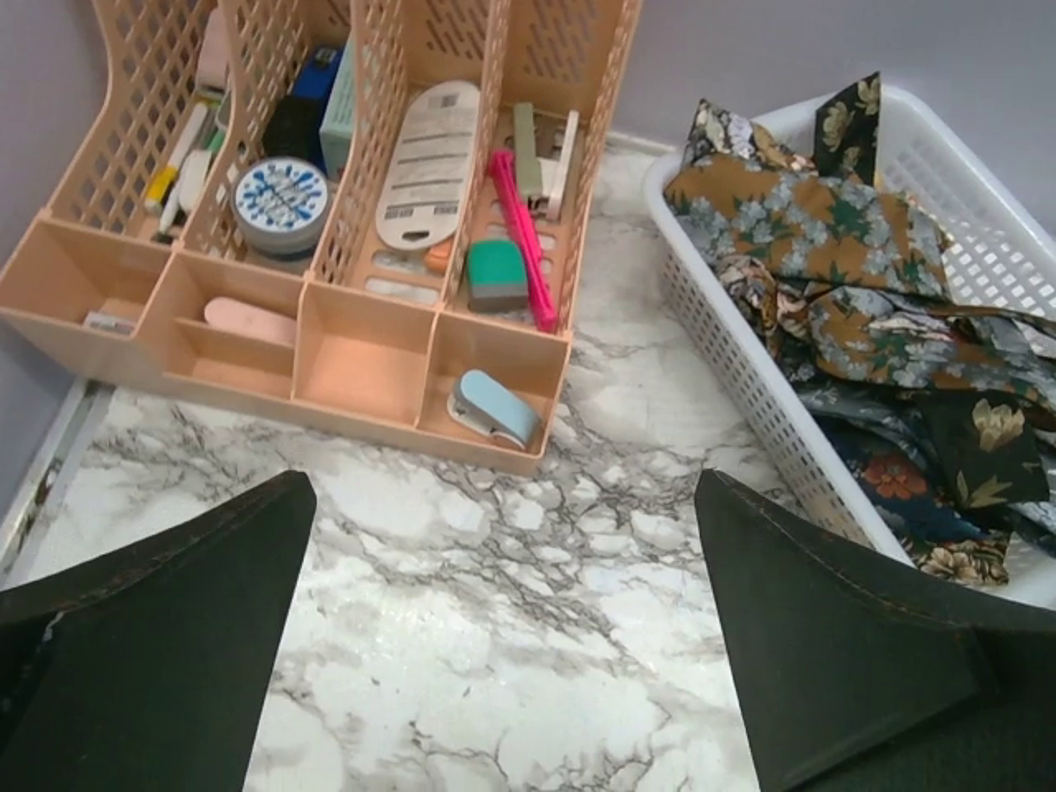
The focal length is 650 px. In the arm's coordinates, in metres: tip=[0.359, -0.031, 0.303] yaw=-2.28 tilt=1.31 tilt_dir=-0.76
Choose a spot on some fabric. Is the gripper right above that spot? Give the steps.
Fabric: at (980, 433)
Spot straight below the gripper: (453, 624)
Gap right in the image: about 0.280 m
Gap up in the image: about 0.087 m
Image right, in the arm's axes = (cos(yaw), sin(yaw)) = (cos(-2.28), sin(-2.28)) = (-0.651, -0.759)
Image up, in the arm's axes = (-sin(yaw), cos(yaw)) = (0.759, -0.651)
Move = gap right * image right + gap up * image up = 0.280 * (-0.651, -0.759) + 0.087 * (0.759, -0.651) = (-0.116, -0.269) m
Goal = tip + move = (0.359, -0.031) + (-0.116, -0.269) = (0.243, -0.300) m
Length of the move = sqrt((-0.116)^2 + (-0.269)^2) = 0.293 m
Lined up (within 0.02 m)? 0.293 >= 0.02, so no
